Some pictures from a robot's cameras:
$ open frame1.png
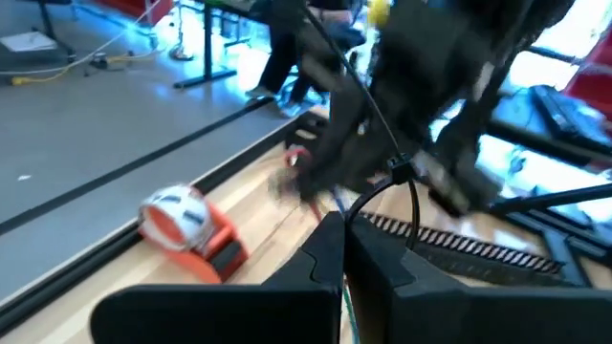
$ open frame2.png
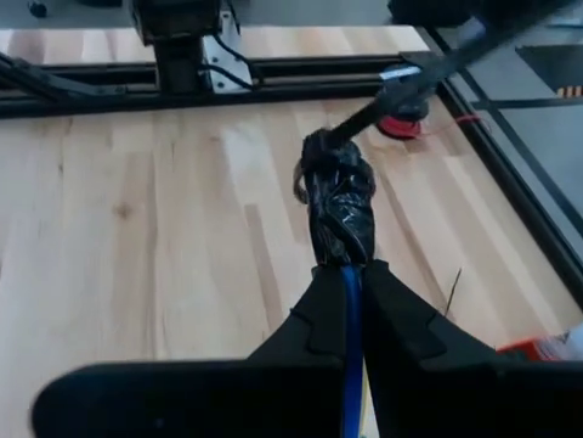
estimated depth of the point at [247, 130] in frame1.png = 8 feet
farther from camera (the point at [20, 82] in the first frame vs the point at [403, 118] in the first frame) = the point at [20, 82] in the first frame
